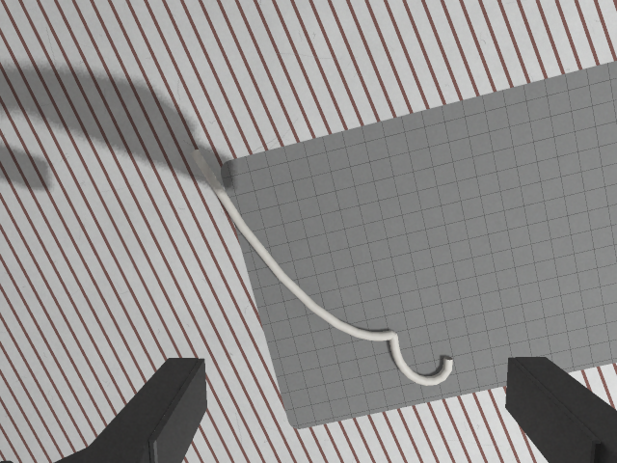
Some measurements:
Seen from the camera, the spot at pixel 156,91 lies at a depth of 28cm.
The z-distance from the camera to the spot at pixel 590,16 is 26cm.
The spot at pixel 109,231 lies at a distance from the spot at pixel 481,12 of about 29cm.
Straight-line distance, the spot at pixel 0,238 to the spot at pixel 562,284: 39cm.
